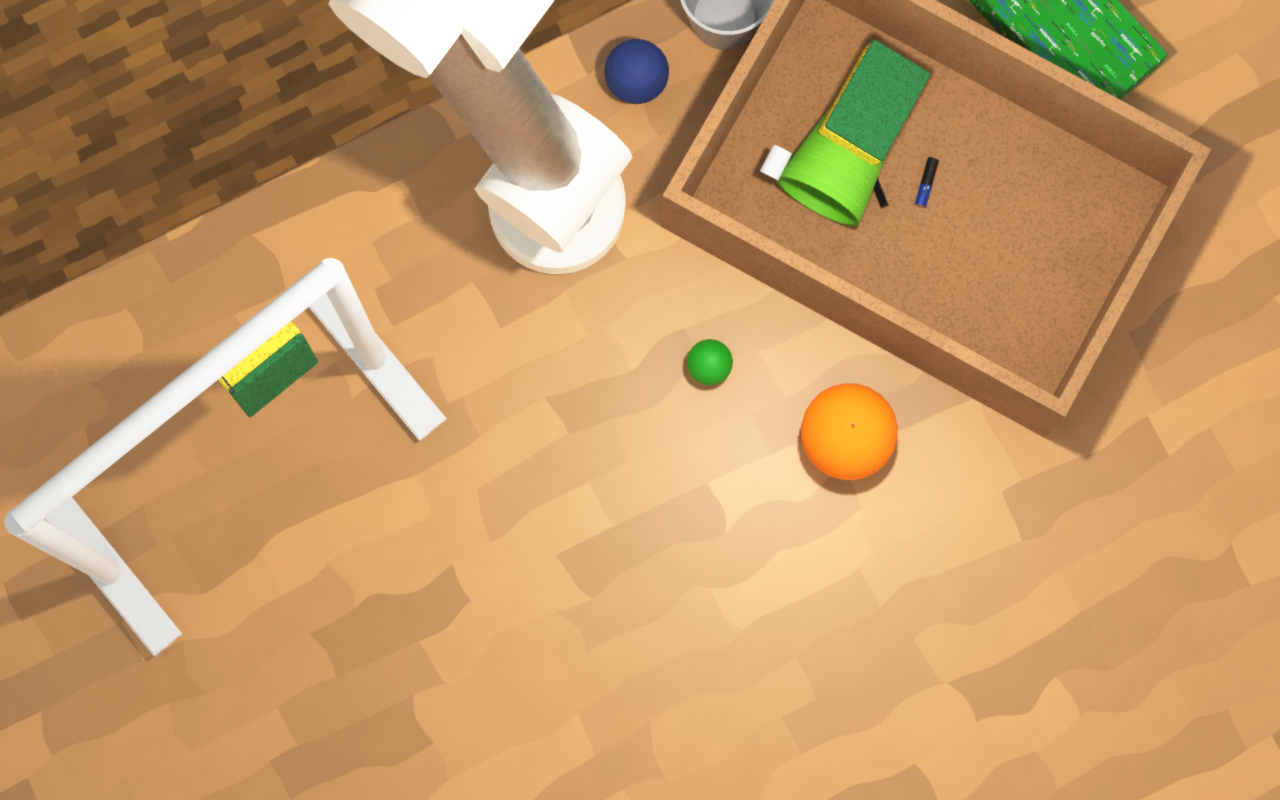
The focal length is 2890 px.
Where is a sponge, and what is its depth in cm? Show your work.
Position in the image: (874, 102)
Opposite edges: (848, 149), (901, 55)
Size in the image = √((901 - 848)² + (149 - 55)²) = 108 px
Actual size ≈ 9.4 cm
Depth = focal length × actual size / size in the image = 2890 × 9.4 / 108 = 251.5 cm
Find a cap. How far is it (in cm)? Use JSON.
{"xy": [775, 162], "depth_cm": 246.5}
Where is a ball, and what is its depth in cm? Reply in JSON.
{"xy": [709, 362], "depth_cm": 247.1}
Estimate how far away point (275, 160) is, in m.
3.501
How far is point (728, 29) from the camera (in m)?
2.554
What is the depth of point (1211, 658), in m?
2.472
